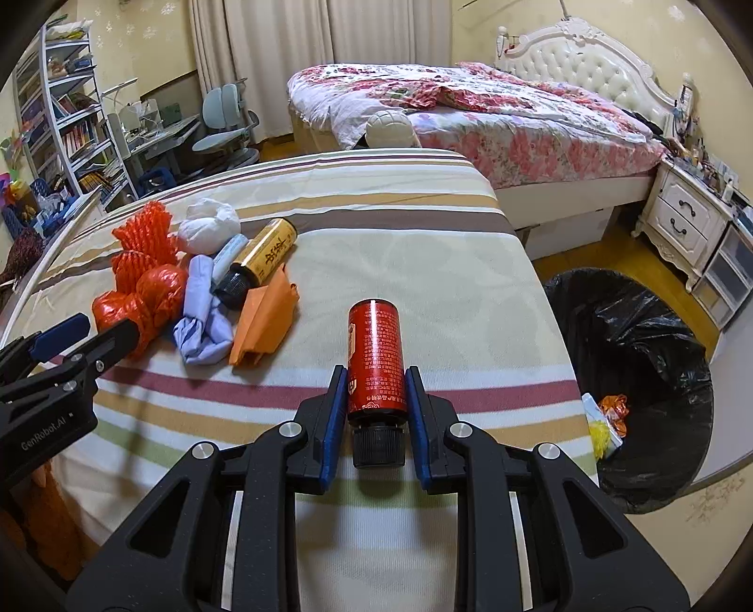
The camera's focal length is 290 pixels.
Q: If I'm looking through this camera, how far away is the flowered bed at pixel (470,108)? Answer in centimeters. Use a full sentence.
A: The flowered bed at pixel (470,108) has a depth from the camera of 56.1 cm.
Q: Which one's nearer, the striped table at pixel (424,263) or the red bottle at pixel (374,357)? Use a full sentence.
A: Of the striped table at pixel (424,263) and the red bottle at pixel (374,357), the lower depth value goes to the red bottle.
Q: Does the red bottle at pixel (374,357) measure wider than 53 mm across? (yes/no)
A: no
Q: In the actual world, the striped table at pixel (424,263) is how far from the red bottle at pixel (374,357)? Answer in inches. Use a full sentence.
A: In the real scene, the striped table at pixel (424,263) and the red bottle at pixel (374,357) are separated by 3.6 in, point to point.
